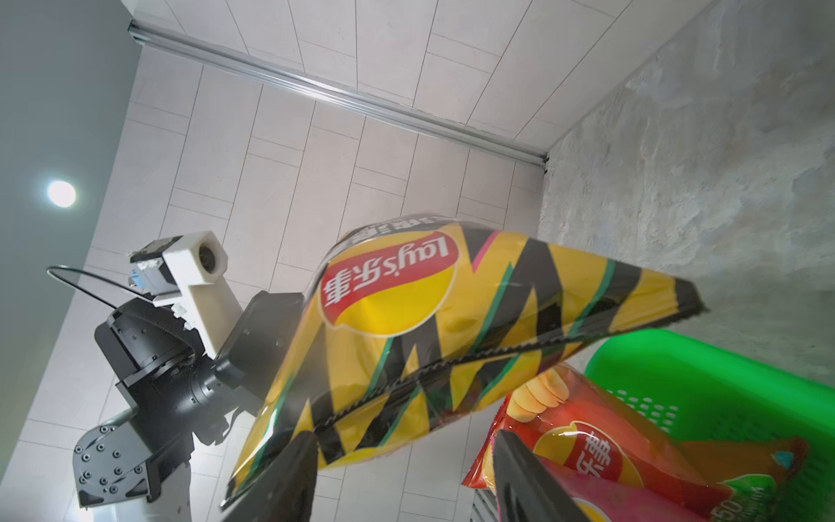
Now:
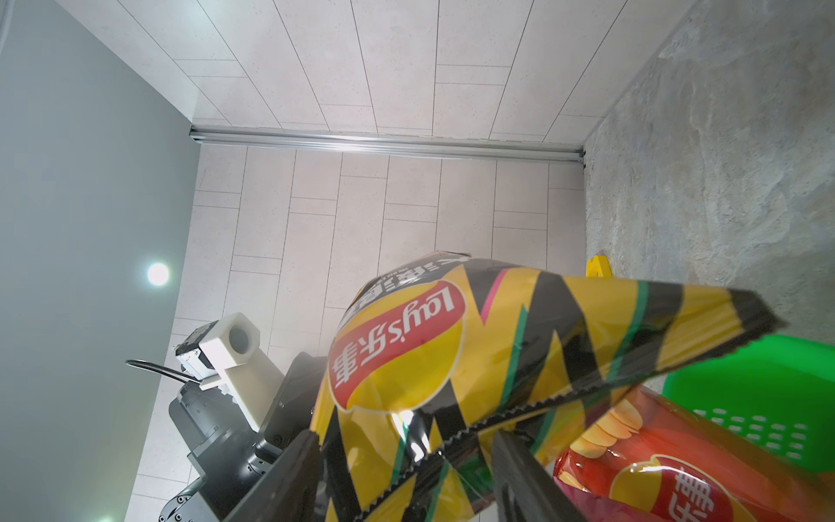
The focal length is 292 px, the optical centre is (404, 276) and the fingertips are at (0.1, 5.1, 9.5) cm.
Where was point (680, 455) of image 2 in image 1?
[592, 422]
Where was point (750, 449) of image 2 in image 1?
[642, 420]
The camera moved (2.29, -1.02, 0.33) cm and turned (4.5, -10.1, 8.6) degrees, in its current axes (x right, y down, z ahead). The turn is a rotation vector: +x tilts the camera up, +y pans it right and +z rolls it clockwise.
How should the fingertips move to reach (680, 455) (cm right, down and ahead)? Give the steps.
In image 1: (592, 422)
Lens distortion: small, but non-square pixels can throw off triangulation
Depth by eye ≈ 18.7 cm
Right of the camera ≈ 17.7 cm
Down from the camera ≈ 10.6 cm
From the fingertips = (right, down, depth) - fingertips = (17.7, 10.6, 18.7) - (0.1, 5.1, 9.5) = (17.6, 5.5, 9.2) cm
Would the fingertips close on that exact spot? no
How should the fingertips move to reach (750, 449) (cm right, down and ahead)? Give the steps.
In image 1: (642, 420)
Lens distortion: small, but non-square pixels can throw off triangulation
Depth by eye ≈ 18.0 cm
Right of the camera ≈ 21.4 cm
Down from the camera ≈ 9.9 cm
From the fingertips = (right, down, depth) - fingertips = (21.4, 9.9, 18.0) - (0.1, 5.1, 9.5) = (21.3, 4.8, 8.5) cm
Would the fingertips close on that exact spot? no
